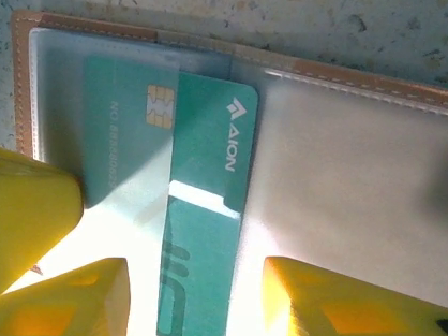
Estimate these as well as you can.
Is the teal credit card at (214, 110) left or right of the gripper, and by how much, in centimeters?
Right: 0.5 centimetres
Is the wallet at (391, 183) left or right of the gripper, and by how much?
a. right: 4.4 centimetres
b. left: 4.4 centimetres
a.
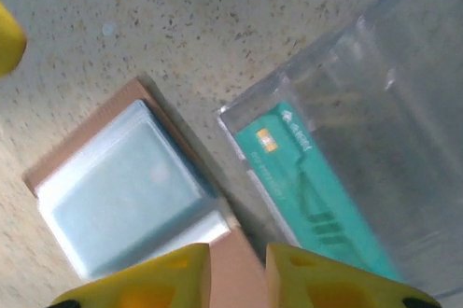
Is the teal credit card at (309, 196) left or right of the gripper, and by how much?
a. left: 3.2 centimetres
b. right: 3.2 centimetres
b.
